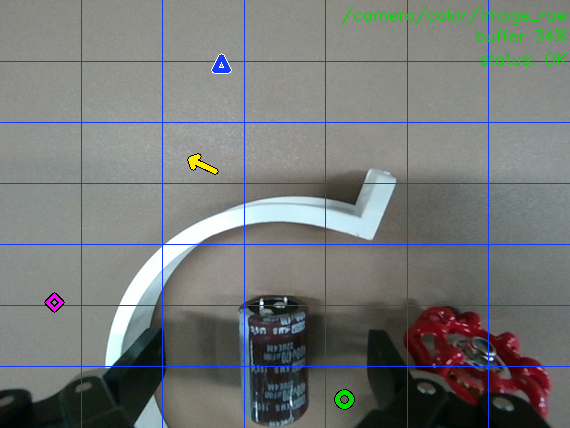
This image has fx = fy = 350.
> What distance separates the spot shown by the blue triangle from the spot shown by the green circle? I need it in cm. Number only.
16.8
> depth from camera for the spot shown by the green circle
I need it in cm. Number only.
16.7
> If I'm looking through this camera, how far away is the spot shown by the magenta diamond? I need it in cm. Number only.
17.4
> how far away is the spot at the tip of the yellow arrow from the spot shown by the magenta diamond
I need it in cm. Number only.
10.2
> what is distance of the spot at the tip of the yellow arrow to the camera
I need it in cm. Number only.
16.1
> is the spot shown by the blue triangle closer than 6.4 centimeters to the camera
No.
